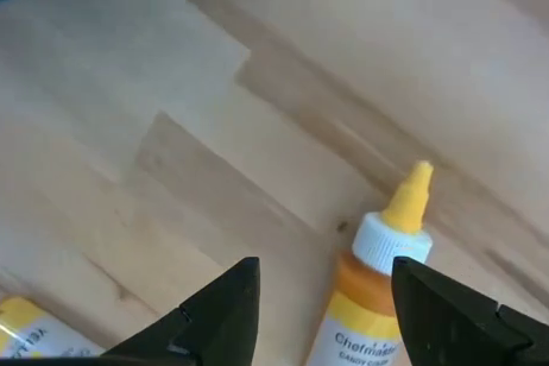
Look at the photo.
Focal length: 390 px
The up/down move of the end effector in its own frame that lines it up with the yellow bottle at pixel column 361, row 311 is 2.8 centimeters down.
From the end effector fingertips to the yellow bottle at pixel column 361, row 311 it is 3.9 centimeters.
